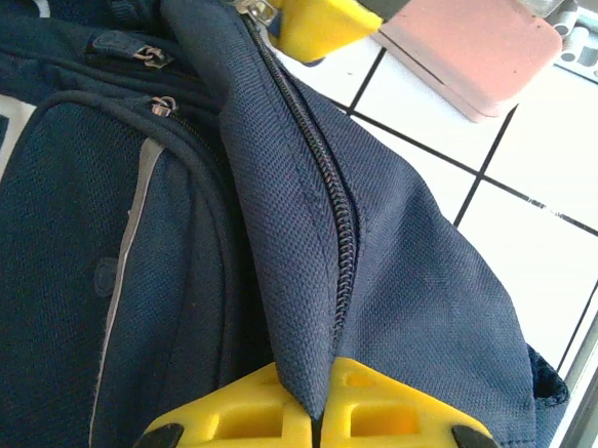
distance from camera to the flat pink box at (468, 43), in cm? 26.5cm
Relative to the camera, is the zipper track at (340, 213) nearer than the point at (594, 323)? yes
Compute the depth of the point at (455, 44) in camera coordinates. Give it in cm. 26.6cm
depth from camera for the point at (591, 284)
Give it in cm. 26.4cm
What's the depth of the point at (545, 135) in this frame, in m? 0.280m
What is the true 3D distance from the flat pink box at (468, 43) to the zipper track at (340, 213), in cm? 23.0cm
